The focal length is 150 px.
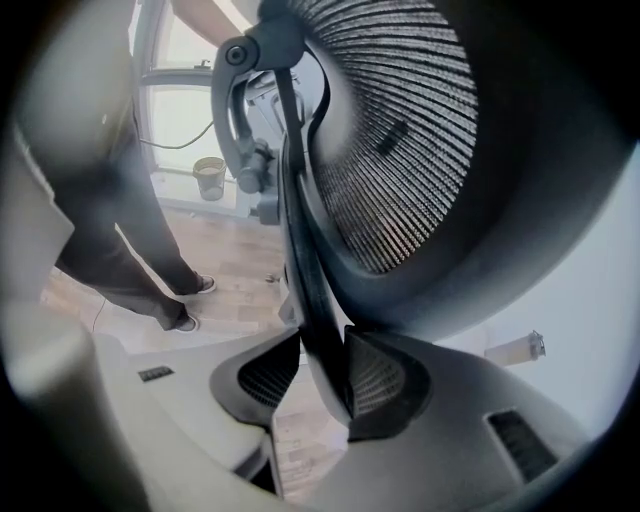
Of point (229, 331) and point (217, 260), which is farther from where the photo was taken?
point (217, 260)

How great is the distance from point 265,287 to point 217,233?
1.859 ft

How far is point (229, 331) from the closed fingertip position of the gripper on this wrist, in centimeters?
96.2

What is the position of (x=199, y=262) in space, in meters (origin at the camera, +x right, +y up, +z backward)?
(-0.831, -0.051, -0.868)

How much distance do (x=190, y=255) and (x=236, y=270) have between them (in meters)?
0.35

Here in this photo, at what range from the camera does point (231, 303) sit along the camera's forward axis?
0.86 meters

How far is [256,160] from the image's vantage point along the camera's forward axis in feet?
0.91

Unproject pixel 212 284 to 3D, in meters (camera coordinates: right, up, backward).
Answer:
(-0.694, -0.188, -0.835)

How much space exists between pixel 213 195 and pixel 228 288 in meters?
0.73

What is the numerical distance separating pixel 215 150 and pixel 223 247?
0.80m

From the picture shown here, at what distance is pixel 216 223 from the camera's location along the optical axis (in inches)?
41.43

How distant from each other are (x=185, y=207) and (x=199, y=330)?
3.059 feet

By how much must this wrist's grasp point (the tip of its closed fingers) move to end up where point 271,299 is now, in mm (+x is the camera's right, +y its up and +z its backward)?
(-337, -256, -889)

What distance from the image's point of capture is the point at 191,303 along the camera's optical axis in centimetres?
73.5

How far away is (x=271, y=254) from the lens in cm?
115.7

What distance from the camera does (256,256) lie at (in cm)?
109.2

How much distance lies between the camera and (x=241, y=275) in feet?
3.20

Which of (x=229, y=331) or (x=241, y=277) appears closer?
(x=229, y=331)

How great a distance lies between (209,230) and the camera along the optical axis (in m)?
1.00

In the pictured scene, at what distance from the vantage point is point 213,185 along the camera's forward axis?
931 millimetres

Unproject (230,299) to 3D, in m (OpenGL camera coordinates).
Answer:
(-0.583, -0.287, -0.867)

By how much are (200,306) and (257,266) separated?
47.0 centimetres

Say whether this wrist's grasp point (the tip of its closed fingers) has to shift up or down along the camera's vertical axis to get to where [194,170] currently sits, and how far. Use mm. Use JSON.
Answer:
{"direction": "up", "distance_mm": 637}
